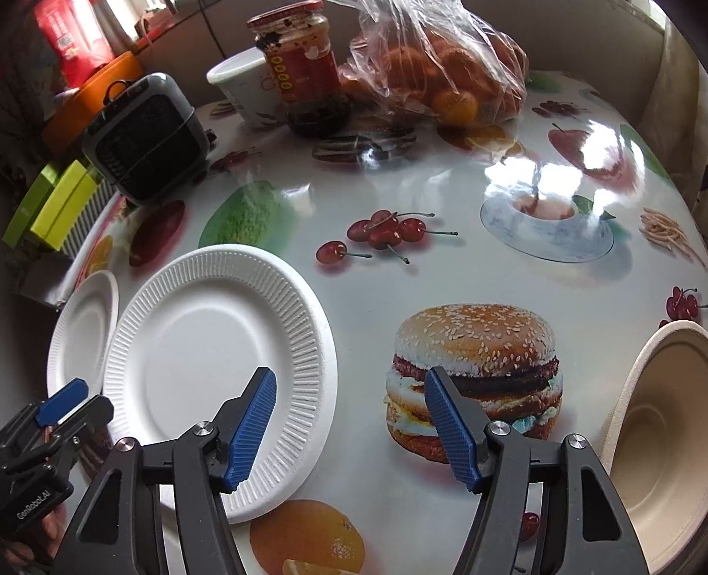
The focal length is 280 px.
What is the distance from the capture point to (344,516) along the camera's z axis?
105 millimetres

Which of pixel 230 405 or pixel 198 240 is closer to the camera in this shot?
pixel 230 405

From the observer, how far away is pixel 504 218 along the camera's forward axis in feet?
0.540

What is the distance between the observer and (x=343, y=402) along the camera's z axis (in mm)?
134

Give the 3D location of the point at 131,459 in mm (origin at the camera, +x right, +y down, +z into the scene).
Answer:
(-62, 47, 49)

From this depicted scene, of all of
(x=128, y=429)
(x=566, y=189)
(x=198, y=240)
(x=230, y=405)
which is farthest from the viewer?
(x=198, y=240)

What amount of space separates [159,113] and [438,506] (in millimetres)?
366

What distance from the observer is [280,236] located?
7.52 inches

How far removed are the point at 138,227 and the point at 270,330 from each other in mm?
237

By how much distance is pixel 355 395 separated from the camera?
0.134m

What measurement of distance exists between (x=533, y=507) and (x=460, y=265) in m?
0.141

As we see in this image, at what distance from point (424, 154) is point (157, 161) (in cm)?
26.1

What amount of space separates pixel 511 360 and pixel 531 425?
0.036m

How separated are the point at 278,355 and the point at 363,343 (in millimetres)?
49

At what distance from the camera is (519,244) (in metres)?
0.154

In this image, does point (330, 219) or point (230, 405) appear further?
point (330, 219)

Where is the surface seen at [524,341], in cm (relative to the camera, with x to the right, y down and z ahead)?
(9.0, 2.7, 12.8)

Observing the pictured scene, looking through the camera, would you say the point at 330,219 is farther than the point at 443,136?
No

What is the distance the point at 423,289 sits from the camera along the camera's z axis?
0.503 feet

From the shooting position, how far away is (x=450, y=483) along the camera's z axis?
105 millimetres

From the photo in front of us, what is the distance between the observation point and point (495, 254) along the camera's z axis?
0.506 ft

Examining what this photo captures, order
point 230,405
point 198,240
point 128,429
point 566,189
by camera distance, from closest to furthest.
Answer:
point 230,405
point 128,429
point 566,189
point 198,240

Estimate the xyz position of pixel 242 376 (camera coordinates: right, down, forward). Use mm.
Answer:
(-64, 51, 149)
